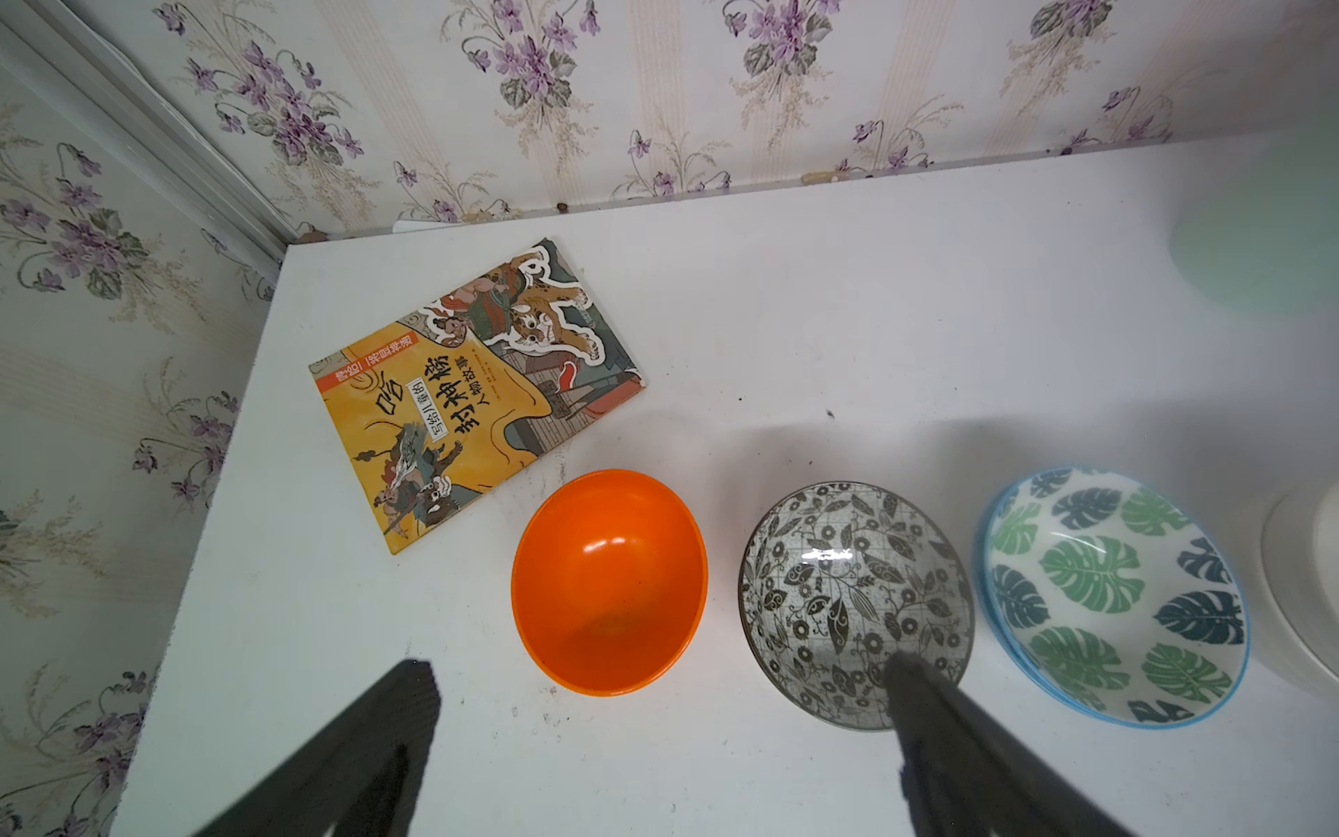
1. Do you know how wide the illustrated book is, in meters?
0.230
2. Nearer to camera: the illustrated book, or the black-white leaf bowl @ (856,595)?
black-white leaf bowl
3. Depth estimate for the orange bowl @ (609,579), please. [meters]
0.307
